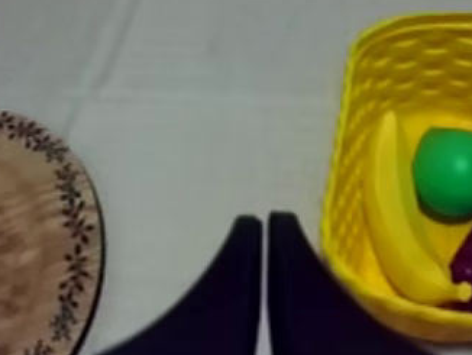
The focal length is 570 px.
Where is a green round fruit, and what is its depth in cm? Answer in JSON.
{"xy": [455, 160], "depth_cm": 37.4}
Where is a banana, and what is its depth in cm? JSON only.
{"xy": [417, 274], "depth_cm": 33.6}
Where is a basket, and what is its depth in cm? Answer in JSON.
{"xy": [445, 67], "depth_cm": 42.3}
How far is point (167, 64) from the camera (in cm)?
50.7
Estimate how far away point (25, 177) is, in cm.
43.2
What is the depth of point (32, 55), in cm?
52.3
